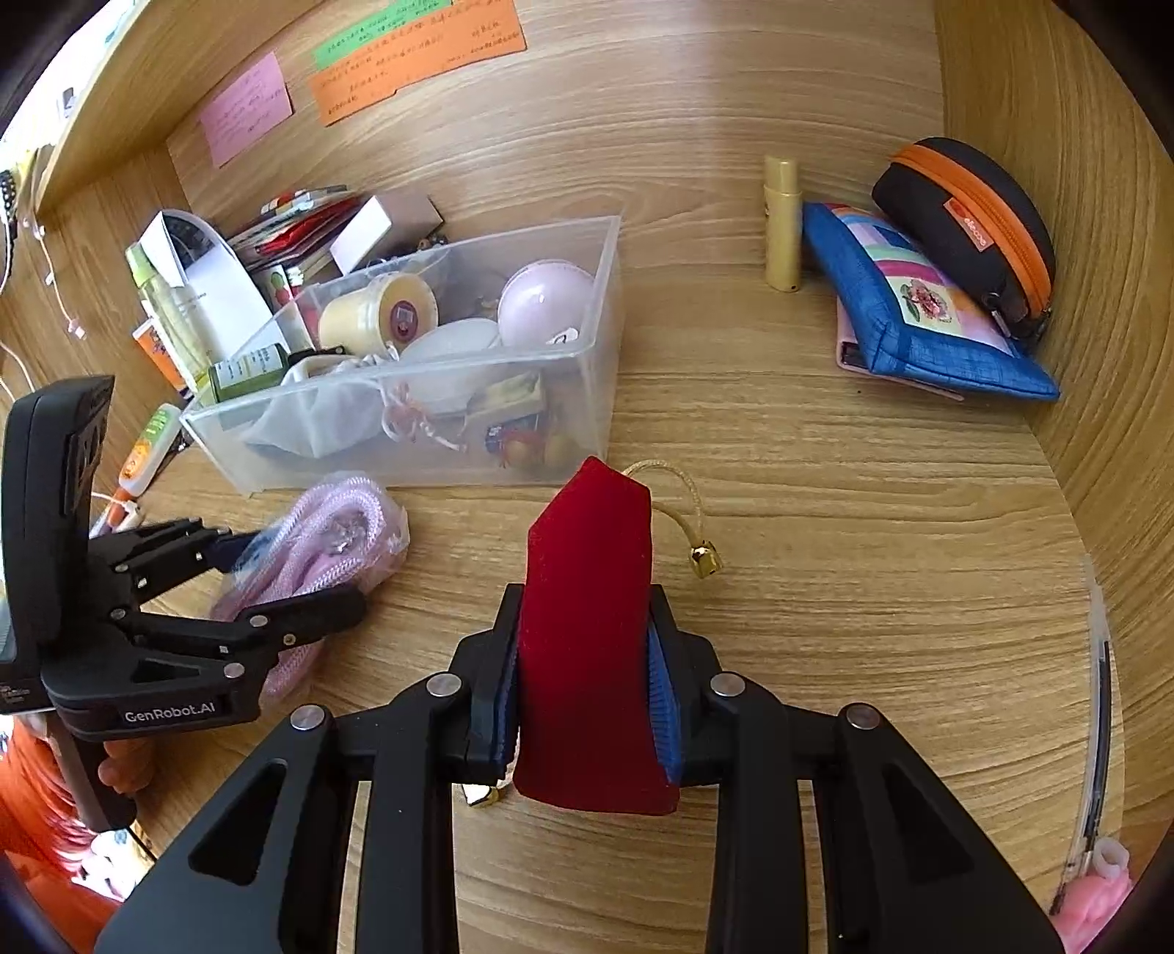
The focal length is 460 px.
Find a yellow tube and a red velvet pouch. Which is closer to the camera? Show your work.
Yellow tube: at (781, 227), depth ≈ 24.9 cm
Red velvet pouch: at (591, 586), depth ≈ 9.9 cm
Depths: 9.9 < 24.9
Closer to the camera: red velvet pouch
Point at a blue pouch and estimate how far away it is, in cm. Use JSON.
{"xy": [916, 315], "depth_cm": 15.4}
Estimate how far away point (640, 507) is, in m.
0.11
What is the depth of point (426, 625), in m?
0.17
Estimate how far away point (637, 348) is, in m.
0.27
